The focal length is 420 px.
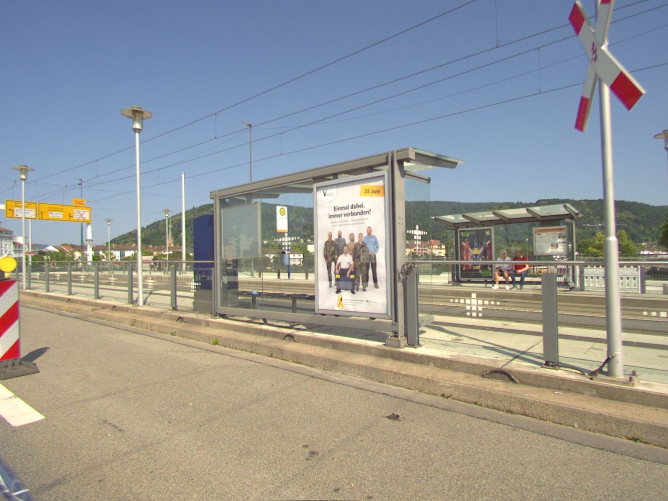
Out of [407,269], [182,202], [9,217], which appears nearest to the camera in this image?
[407,269]

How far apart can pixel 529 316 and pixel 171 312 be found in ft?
24.5

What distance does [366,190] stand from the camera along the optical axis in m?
5.42

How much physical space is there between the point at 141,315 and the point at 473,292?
723 cm

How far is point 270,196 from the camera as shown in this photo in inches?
344

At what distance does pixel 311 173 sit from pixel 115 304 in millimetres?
6925

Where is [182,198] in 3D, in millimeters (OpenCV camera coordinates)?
(-14741, -4952, 39977)

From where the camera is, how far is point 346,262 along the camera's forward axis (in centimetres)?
567

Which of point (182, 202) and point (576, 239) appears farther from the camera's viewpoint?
point (182, 202)

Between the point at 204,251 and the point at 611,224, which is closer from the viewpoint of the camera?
the point at 611,224

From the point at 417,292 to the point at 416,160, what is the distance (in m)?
1.66

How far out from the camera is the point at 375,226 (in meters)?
5.38

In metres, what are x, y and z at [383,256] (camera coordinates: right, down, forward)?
(0.63, 0.07, 5.28)

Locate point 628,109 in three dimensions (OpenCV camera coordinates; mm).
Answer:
(2467, -1154, 3606)

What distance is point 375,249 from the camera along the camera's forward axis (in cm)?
539

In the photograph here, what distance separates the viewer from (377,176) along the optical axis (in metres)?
5.39

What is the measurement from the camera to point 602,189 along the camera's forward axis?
12.2ft

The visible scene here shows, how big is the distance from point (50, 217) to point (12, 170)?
40734mm

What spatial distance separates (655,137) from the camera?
1226 centimetres

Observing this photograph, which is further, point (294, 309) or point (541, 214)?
point (541, 214)

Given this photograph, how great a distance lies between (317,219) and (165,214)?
25705mm

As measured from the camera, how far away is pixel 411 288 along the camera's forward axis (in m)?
5.07

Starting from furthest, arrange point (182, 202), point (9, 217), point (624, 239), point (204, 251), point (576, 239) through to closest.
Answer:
point (9, 217)
point (182, 202)
point (576, 239)
point (204, 251)
point (624, 239)
